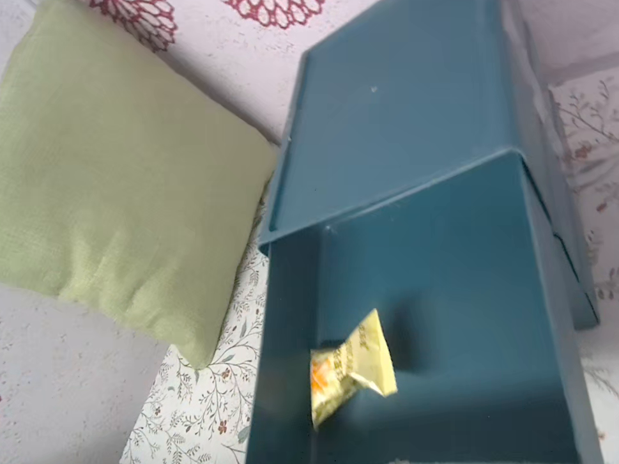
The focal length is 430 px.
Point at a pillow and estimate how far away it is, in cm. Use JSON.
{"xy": [94, 195], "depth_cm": 56.7}
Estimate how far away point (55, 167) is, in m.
0.544
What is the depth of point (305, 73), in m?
0.387
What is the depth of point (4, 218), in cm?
51.3
